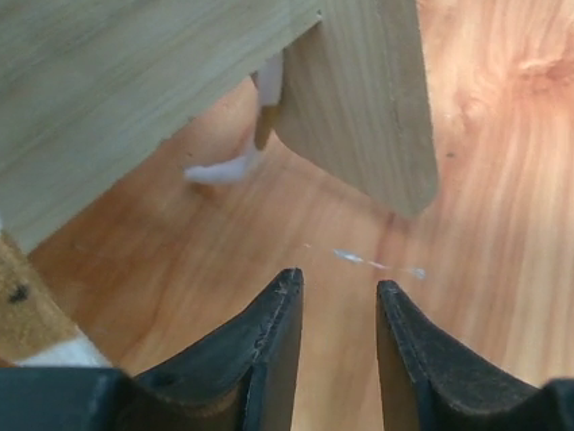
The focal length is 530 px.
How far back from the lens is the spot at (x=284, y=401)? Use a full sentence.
Seen from the camera, the spot at (x=284, y=401) lies at a depth of 10.5 cm.

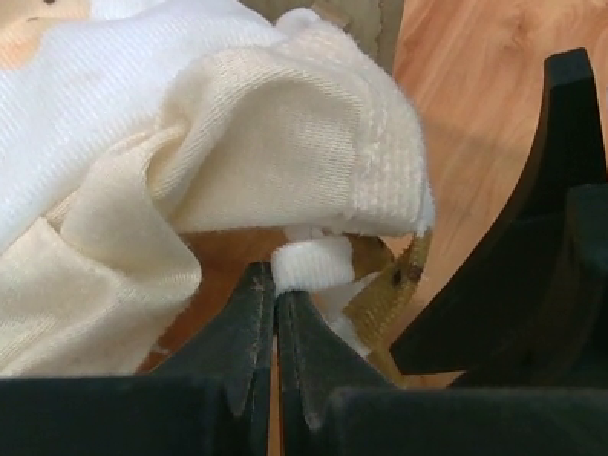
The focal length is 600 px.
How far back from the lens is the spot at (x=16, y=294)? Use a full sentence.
Seen from the camera, the spot at (x=16, y=294) lies at a depth of 12.4 cm.

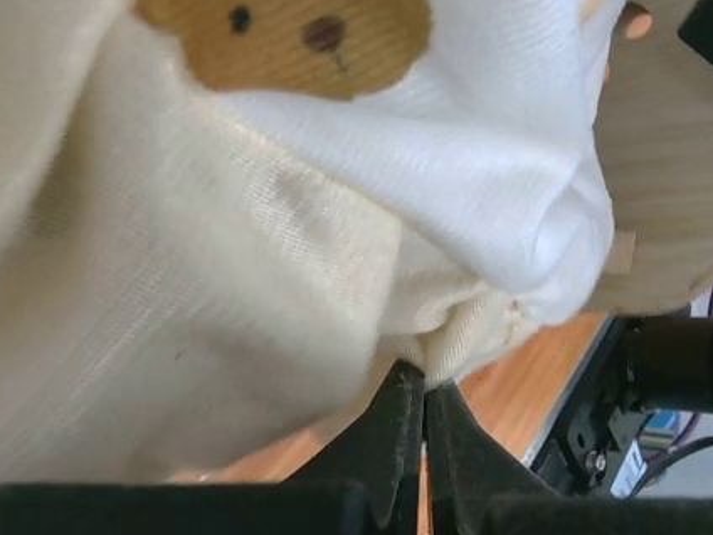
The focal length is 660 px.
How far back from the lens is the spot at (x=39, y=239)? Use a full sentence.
Seen from the camera, the spot at (x=39, y=239) lies at a depth of 11.2 cm.

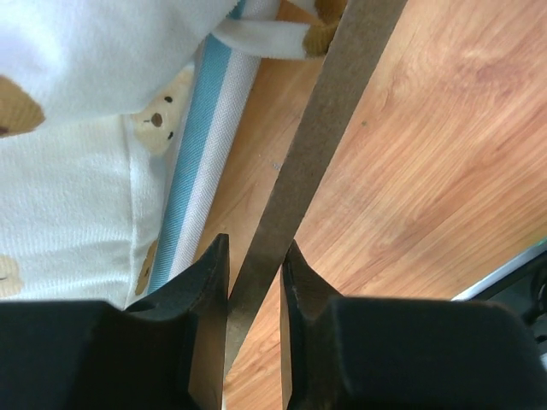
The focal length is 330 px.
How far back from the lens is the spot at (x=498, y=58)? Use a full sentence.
Seen from the camera, the spot at (x=498, y=58) lies at a depth of 19.5 cm.

